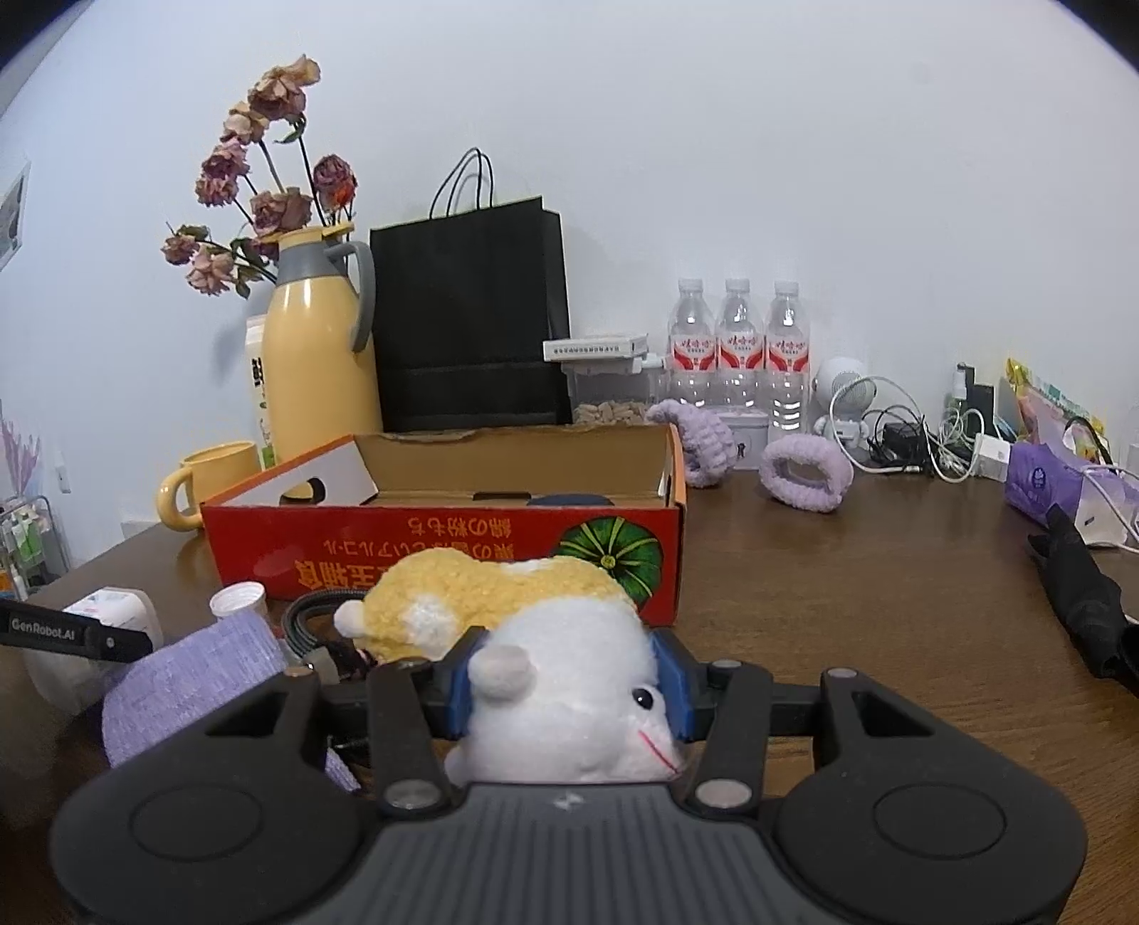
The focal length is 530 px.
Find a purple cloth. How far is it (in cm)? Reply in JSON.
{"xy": [705, 438], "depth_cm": 48.9}
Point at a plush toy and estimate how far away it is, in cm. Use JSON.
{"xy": [433, 595], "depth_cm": 15.9}
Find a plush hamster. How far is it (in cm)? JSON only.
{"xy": [563, 682], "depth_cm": 9.9}
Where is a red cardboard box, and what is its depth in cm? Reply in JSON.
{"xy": [357, 541], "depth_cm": 28.7}
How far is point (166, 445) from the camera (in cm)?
90.5
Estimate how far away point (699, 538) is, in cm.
39.3
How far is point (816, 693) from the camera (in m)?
0.09
